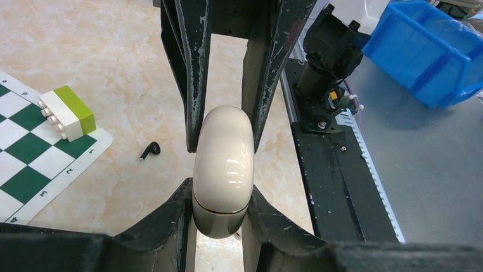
Measuring x from the photo's centre, increasing to the right, is the black earbud at pixel (153, 148)'s horizontal error positive or negative?
=> negative
In a horizontally flipped copy of this photo, which side would the yellow-green block at pixel (67, 95) be on compared with the black earbud at pixel (153, 148), right or left?
=> right
Holding the yellow-green block at pixel (67, 95) still, which way must the gripper be shifted, left or right as the camera sees it, to end up at the yellow-green block at pixel (67, 95)?
=> left
